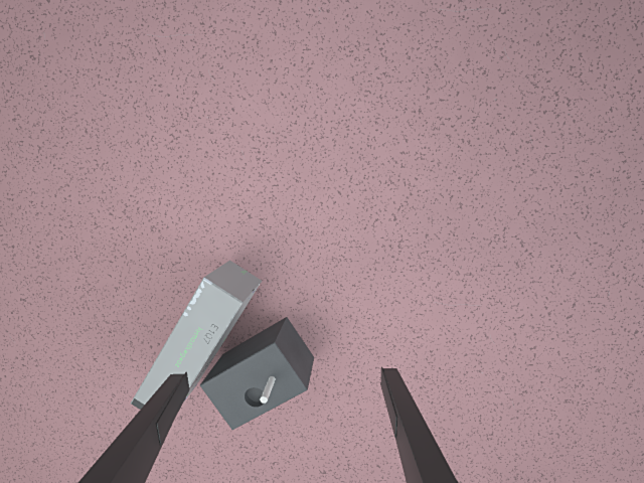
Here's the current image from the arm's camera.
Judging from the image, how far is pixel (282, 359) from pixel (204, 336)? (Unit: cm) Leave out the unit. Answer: 5
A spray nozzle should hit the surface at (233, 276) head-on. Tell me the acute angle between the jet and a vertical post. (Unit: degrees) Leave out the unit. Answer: 90
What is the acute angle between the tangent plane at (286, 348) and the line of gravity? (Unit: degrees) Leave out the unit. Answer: 1
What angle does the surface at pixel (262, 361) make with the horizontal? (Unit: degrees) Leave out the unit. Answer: 0
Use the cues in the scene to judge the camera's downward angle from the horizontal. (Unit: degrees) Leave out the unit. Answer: 79
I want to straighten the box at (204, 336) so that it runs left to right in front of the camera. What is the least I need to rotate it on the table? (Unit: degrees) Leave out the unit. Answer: 57
